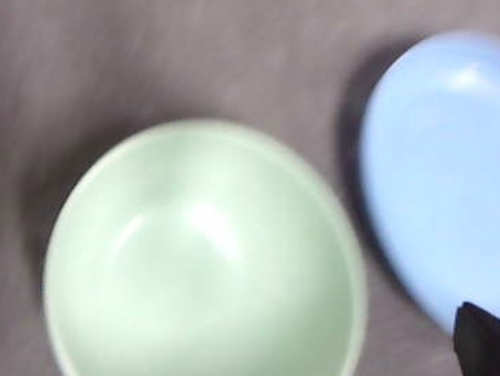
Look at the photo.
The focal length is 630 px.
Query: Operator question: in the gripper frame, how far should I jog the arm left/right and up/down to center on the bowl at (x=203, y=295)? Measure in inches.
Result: Left: 0.5 inches; down: 3.6 inches.
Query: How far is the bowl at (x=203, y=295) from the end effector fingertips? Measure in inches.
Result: 7.2 inches.
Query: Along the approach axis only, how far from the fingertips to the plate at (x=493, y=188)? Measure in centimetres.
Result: 26.6 centimetres.
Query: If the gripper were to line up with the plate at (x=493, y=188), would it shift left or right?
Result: Right.
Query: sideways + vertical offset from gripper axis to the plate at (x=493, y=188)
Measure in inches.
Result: Right: 6.7 inches; down: 3.1 inches.
